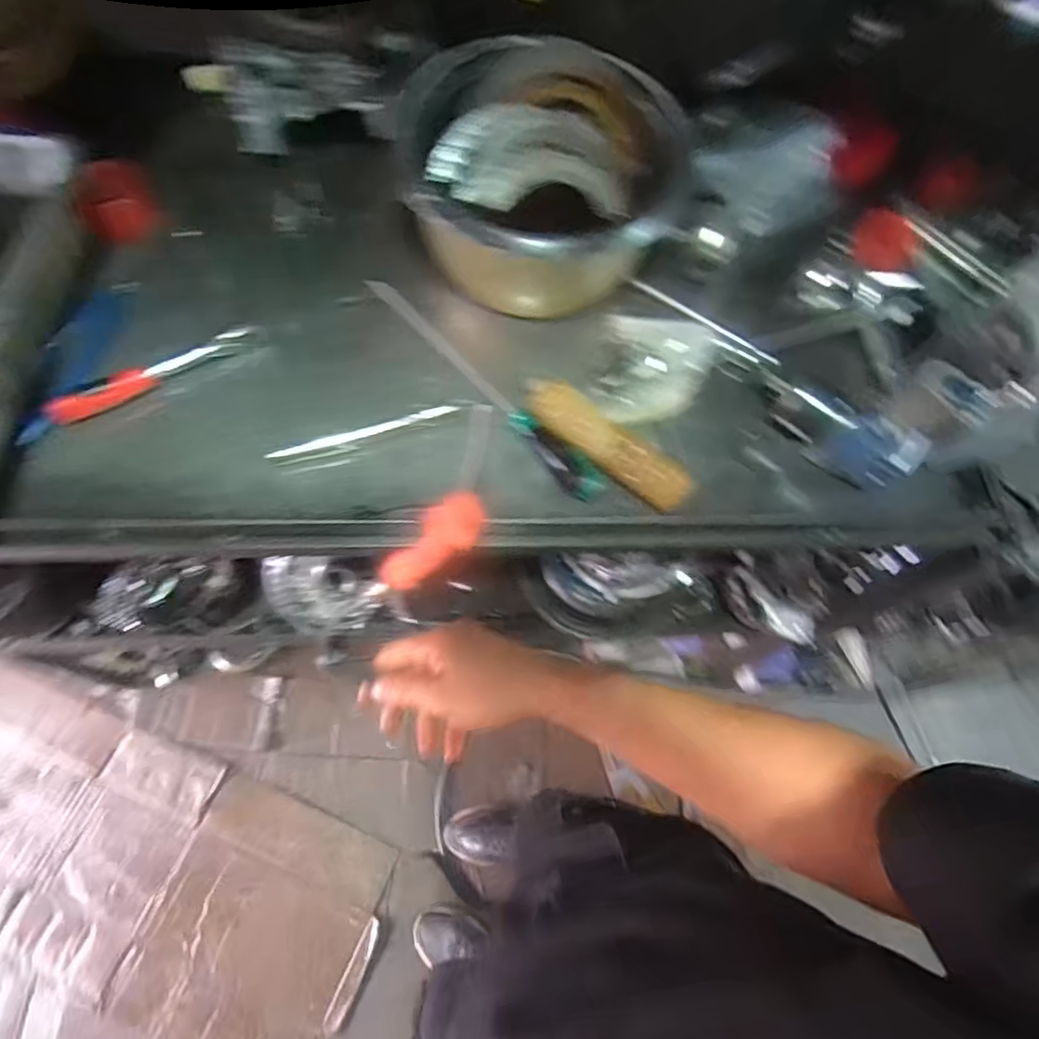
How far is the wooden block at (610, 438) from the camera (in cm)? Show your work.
Opposite edges: (529, 386), (685, 501)
Real span parallel to the image plane ≈ 19.2 cm
Span in the image = √((685 − 529)² + (501 − 386)²) = 194 px
Focal length ≈ 630 px
Depth = focal length × real span ÷ span in the image = 630 × 19.2 ÷ 194 = 62.4 cm
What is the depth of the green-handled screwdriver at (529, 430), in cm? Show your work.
Opposite edges: (365, 283), (601, 493)
Real span parallel to the image plane ≈ 32.7 cm
Span in the image = √((601 − 365)² + (493 − 283)²) = 316 px
Depth = focal length × real span ÷ span in the image = 630 × 32.7 ÷ 316 = 65.2 cm
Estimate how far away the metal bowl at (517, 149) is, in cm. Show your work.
Opposite edges: (396, 176), (693, 176)
Real span parallel to the image plane ≈ 32.5 cm
Span in the image = 693 − 396 = 297 px
Depth = focal length × real span ÷ span in the image = 630 × 32.5 ÷ 297 = 68.9 cm
